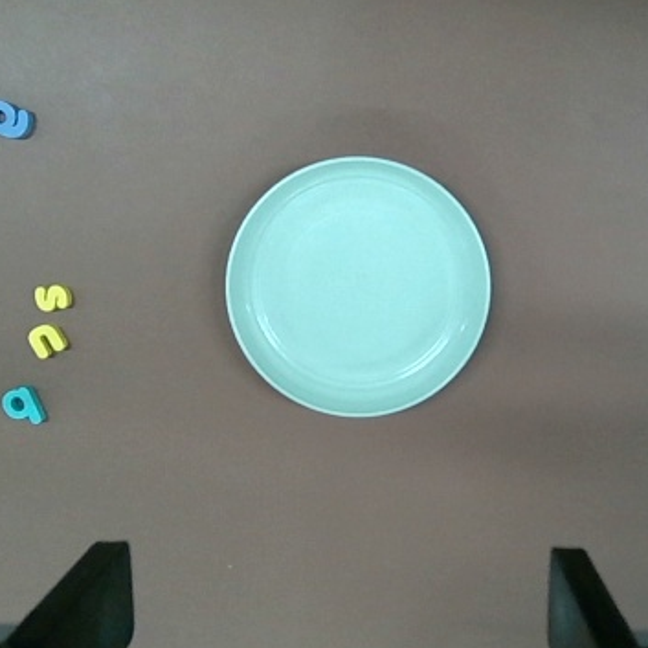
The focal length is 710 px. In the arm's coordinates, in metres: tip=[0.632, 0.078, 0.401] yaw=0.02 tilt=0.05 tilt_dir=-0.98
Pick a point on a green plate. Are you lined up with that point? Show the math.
Green plate: at (360, 287)
Going straight down, the gripper lands at: (362, 302)
Error right in the image ≈ -0.001 m
Error up in the image ≈ 0.012 m
Image right, in the arm's axes = (cos(yaw), sin(yaw)) = (cos(0.02), sin(0.02)) = (1.000, 0.020)
Image up, in the arm's axes = (-sin(yaw), cos(yaw)) = (-0.020, 1.000)
Move = error right × image right + error up × image up = -0.001 × (1.000, 0.020) + 0.012 × (-0.020, 1.000) = (-0.001, 0.012) m
New position = tip + move = (0.632, 0.078) + (-0.001, 0.012) = (0.631, 0.090) m
Length of the move = √((-0.001)² + 0.012²) = 0.012 m
Lined up (within 0.02 m)? 0.012 < 0.02, so yes
